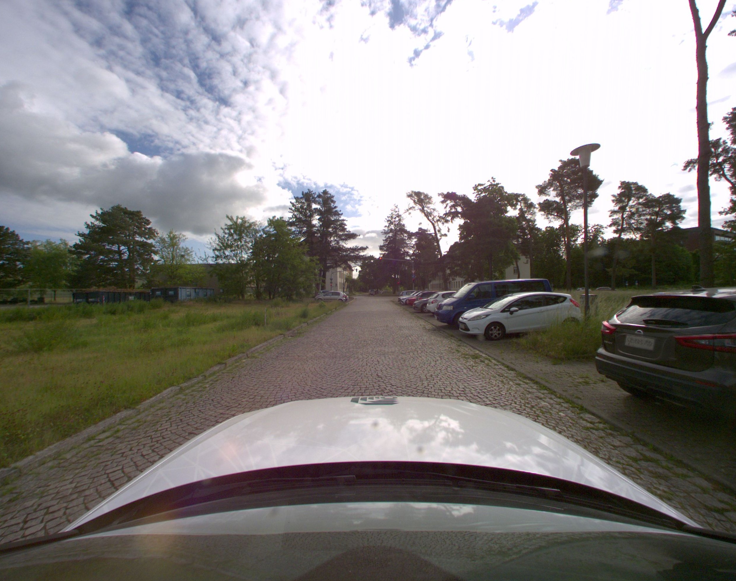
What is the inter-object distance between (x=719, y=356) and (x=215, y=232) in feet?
127

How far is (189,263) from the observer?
61.1m

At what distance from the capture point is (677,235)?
44843 millimetres

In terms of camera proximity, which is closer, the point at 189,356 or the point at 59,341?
the point at 189,356

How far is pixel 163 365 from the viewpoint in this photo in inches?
220

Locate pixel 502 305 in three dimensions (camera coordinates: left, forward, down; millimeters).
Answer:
(-4422, 9292, 470)

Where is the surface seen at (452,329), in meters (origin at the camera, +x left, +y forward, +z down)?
(-3.41, 11.37, 1.55)

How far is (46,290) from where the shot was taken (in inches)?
2329

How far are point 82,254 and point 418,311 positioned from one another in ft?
202

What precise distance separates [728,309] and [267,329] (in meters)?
10.6

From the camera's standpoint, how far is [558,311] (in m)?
9.01

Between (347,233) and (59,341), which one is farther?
(347,233)

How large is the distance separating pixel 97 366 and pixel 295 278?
27.1 meters

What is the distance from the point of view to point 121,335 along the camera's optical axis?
8365 millimetres

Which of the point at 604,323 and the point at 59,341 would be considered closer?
the point at 604,323

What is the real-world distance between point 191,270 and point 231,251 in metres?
39.2

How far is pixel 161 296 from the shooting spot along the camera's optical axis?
86.2 ft

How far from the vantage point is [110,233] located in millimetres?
54329

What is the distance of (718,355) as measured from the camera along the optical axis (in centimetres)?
278

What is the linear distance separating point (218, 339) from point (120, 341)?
250 centimetres

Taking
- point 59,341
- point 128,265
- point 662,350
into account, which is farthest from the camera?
point 128,265

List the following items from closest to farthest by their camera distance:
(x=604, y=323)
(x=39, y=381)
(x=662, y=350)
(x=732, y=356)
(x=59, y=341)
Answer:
(x=732, y=356)
(x=662, y=350)
(x=604, y=323)
(x=39, y=381)
(x=59, y=341)

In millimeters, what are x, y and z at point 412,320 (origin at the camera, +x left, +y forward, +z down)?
(-2273, 14540, 1505)
